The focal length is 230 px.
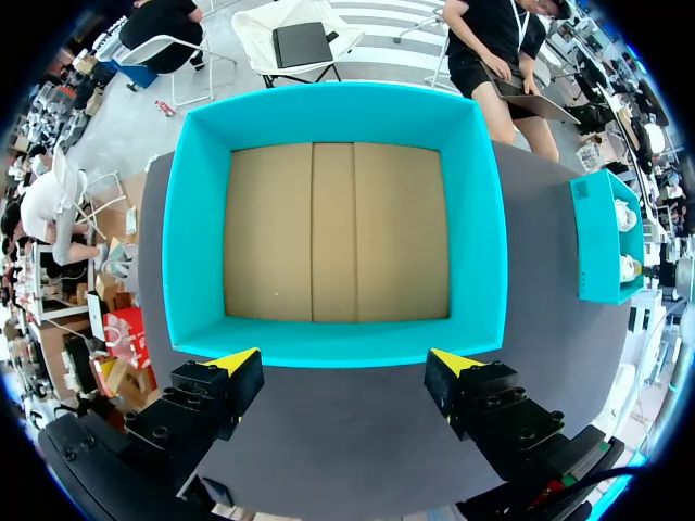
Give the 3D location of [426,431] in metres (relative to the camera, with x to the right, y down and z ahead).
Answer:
(0.157, 0.322, 0.341)

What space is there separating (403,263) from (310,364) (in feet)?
0.66

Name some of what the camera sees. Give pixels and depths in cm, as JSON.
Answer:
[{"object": "empty box", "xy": [336, 344], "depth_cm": 24.1}]

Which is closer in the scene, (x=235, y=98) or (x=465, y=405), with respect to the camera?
(x=465, y=405)

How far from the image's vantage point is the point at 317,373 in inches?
13.32

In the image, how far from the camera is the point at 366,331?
0.29 metres

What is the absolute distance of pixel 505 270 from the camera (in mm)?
200

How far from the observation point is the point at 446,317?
13.07 inches

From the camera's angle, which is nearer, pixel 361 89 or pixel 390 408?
pixel 361 89

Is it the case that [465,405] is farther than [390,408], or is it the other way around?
[390,408]

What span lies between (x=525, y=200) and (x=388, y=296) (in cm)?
34.3

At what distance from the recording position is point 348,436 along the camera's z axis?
34.0 cm

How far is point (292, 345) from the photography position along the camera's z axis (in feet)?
0.78

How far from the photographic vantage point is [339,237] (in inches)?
13.02

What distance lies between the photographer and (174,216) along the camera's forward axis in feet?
0.68

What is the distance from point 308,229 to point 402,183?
0.521ft

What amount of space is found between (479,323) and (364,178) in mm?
261

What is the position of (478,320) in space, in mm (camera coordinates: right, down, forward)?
(165, 69, 247)
